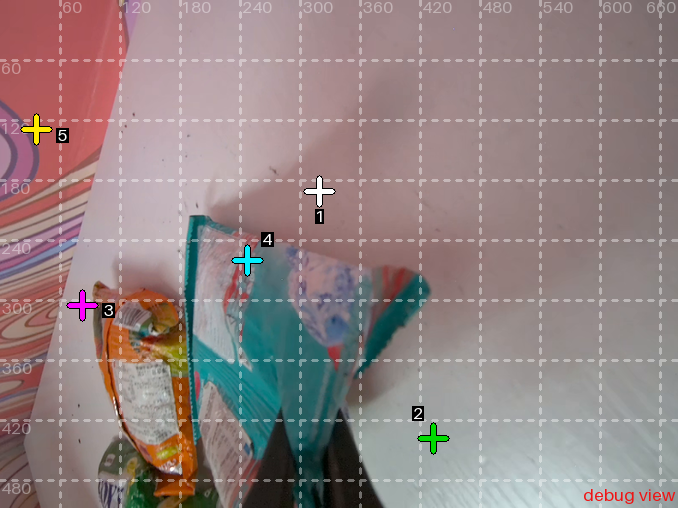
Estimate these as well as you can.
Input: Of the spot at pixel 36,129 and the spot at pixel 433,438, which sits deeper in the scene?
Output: the spot at pixel 36,129
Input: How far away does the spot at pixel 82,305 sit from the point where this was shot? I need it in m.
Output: approximately 0.311 meters
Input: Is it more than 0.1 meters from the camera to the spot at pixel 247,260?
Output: yes
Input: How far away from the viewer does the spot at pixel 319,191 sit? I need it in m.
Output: approximately 0.138 meters
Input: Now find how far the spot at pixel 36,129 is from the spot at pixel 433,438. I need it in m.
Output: approximately 0.388 meters
